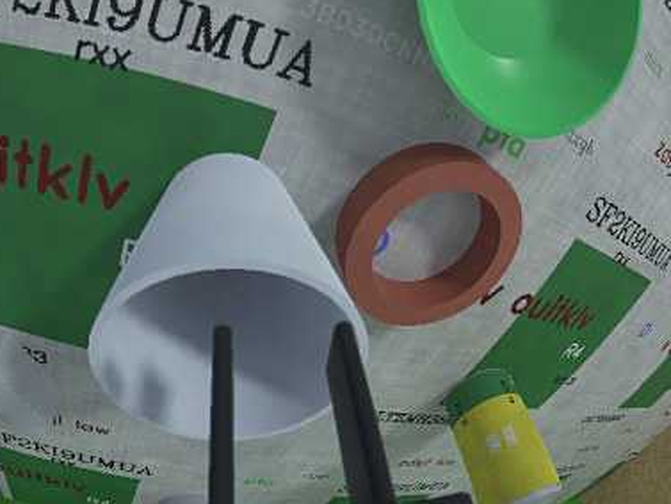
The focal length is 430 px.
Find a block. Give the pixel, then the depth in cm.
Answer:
(11, 382), 20.8 cm

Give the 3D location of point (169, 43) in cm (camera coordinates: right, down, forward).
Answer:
(-6.6, -8.8, 15.4)

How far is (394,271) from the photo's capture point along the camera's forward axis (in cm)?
25.6

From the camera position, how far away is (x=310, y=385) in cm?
16.0

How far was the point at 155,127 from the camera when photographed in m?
0.174

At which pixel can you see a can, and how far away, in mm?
(501,447), 285 mm

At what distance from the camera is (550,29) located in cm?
18.2

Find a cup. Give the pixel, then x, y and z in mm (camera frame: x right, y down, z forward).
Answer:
(258, 307), at (-36, 26, 198)

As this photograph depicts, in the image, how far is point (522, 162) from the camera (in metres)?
0.231

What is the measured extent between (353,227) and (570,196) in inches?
6.26

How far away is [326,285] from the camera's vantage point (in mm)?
114

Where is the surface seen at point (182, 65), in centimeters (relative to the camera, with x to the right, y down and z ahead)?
(-6.2, -8.1, 16.1)

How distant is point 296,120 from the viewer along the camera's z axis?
7.42 inches

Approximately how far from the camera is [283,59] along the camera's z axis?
0.171m

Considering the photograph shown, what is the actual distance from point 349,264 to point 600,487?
44.21 inches
